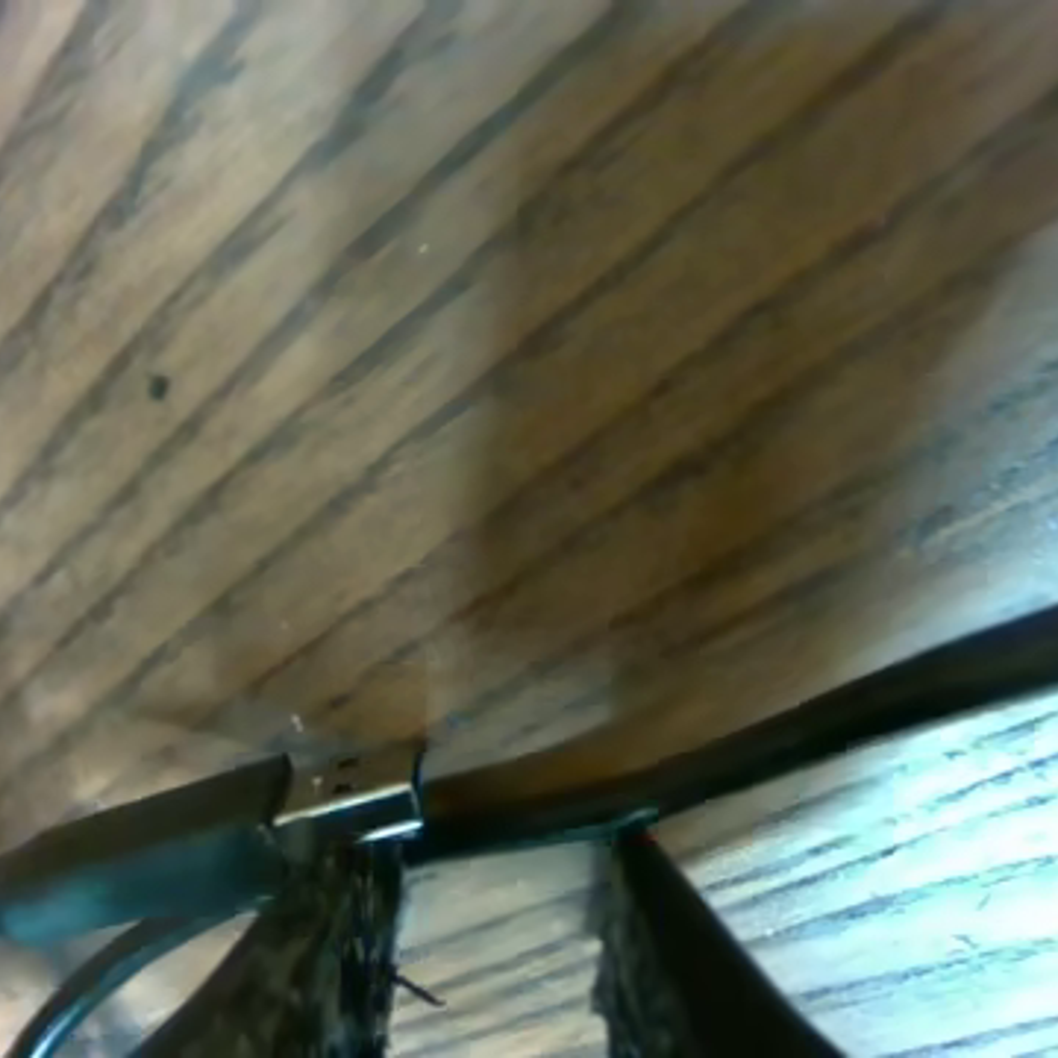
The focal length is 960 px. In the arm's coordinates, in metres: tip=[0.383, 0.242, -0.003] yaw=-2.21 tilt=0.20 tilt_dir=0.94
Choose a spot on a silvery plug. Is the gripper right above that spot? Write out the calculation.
Silvery plug: at (348, 792)
Going straight down, the gripper lands at: (513, 853)
Gap right in the image ~ -0.016 m
Gap up in the image ~ 0.007 m
Image right, in the arm's axes = (cos(yaw), sin(yaw)) = (cos(-2.21), sin(-2.21)) = (-0.597, -0.803)
Image up, in the arm's axes = (-sin(yaw), cos(yaw)) = (0.803, -0.597)
Move = gap right * image right + gap up * image up = -0.016 * (-0.597, -0.803) + 0.007 * (0.803, -0.597) = (0.015, 0.009) m
Target = tip + move = (0.383, 0.242) + (0.015, 0.009) = (0.398, 0.251) m
Distance to move = sqrt(0.015**2 + 0.009**2) = 0.017 m
Lined up (within 0.02 m)? 0.017 < 0.02, so yes
